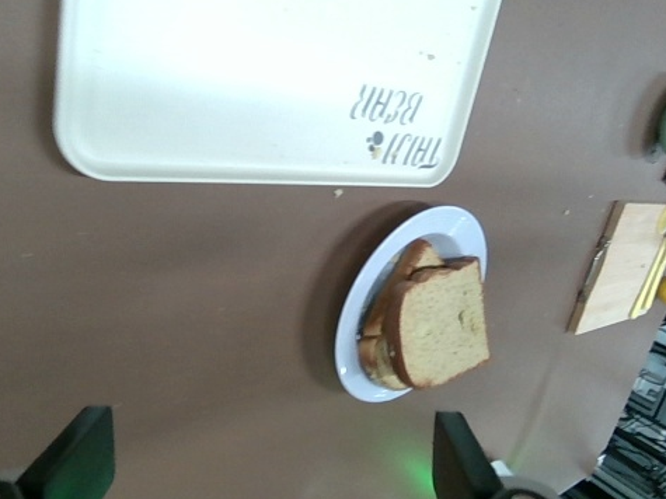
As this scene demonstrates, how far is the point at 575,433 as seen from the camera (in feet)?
3.994

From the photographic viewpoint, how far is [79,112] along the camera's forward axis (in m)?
0.310

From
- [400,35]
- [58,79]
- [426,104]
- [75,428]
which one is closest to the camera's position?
[75,428]

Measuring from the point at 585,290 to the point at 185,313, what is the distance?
742 mm

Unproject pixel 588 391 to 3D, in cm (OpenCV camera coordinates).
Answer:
(53.1, 29.6, 116.2)

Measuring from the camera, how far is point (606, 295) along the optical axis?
980 millimetres

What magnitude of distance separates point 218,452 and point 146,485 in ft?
0.225

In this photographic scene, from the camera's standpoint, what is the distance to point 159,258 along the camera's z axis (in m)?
0.383

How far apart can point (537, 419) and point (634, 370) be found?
0.476 meters

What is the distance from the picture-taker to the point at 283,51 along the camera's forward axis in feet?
1.263

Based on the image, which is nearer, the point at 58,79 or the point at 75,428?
the point at 75,428

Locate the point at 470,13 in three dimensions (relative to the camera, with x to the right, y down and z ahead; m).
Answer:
(0.126, -0.218, 0.498)

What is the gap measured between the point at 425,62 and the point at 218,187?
22.5 cm

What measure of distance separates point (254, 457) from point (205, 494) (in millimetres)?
56

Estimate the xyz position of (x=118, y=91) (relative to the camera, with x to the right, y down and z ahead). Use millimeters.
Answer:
(-130, -96, 320)

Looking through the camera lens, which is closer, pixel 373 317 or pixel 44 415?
pixel 44 415

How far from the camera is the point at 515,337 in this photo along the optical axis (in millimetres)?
827

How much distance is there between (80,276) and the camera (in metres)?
0.349

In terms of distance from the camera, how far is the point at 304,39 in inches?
15.47

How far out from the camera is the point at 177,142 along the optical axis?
0.358 m

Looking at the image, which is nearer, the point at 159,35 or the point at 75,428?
the point at 75,428

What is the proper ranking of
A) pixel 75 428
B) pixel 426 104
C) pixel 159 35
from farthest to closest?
1. pixel 426 104
2. pixel 159 35
3. pixel 75 428

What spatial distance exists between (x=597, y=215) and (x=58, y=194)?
0.793 m
